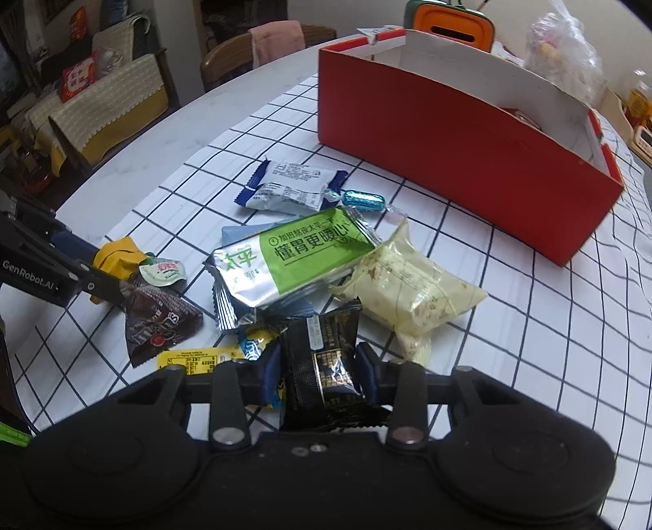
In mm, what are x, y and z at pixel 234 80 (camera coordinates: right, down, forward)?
(-146, -336, 426)

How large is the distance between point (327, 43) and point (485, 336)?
0.705 metres

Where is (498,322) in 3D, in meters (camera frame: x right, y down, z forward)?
(0.130, 0.033, 0.191)

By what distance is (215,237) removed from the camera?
233 millimetres

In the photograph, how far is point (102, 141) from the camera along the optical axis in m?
1.274

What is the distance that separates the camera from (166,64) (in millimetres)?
1370

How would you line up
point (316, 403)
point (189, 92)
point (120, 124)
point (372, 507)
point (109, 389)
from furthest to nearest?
point (189, 92) → point (120, 124) → point (109, 389) → point (316, 403) → point (372, 507)

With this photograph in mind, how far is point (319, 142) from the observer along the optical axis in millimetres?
303

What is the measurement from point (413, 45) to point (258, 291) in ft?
1.296

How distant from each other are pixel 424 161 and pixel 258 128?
0.197 meters

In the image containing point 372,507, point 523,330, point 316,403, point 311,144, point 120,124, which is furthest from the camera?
point 120,124

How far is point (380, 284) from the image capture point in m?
0.169

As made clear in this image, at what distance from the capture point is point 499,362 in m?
0.176

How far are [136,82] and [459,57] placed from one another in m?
1.768

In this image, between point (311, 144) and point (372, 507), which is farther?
point (311, 144)

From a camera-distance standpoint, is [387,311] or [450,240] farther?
[450,240]

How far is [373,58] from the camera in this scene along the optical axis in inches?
11.10

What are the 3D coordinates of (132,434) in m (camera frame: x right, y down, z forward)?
(-0.040, 0.033, 0.049)

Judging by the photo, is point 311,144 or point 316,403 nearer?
point 316,403

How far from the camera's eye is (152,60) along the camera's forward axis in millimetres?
1242

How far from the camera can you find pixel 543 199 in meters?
0.186

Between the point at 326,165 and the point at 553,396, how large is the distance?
28.1 centimetres

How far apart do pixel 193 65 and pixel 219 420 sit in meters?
2.332
